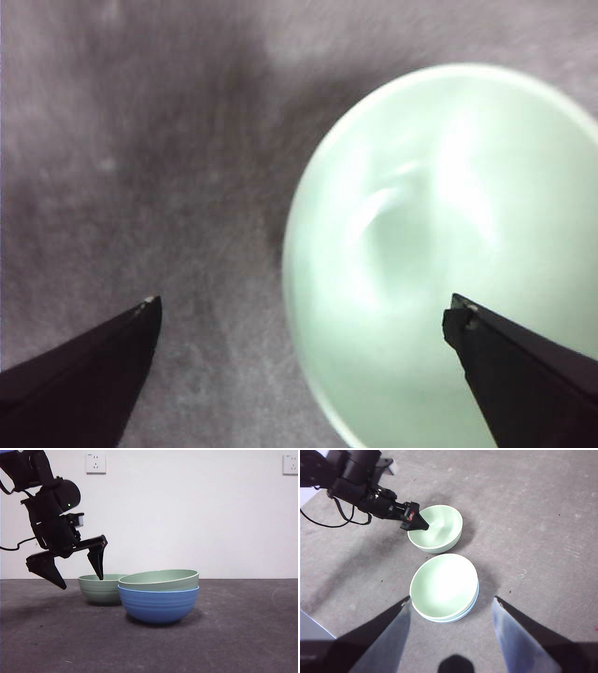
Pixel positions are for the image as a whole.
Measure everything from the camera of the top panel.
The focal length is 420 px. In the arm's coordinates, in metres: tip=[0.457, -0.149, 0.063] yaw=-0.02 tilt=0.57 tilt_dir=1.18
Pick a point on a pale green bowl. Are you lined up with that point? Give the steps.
Pale green bowl: pixel (439, 251)
Going straight down, the gripper lands at: (301, 309)
Error right in the image ≈ 0.077 m
Error up in the image ≈ 0.026 m
Image right, in the arm's axes = (cos(yaw), sin(yaw)) = (cos(-0.02), sin(-0.02)) = (1.000, -0.020)
Image up, in the arm's axes = (-sin(yaw), cos(yaw)) = (0.020, 1.000)
Move = error right × image right + error up × image up = 0.077 × (1.000, -0.020) + 0.026 × (0.020, 1.000) = (0.078, 0.024) m
Target = tip + move = (0.457, -0.149) + (0.078, 0.024) = (0.535, -0.125) m
Length of the move = √(0.078² + 0.024²) = 0.082 m
Lined up (within 0.02 m)? 0.082 ≥ 0.02, so no
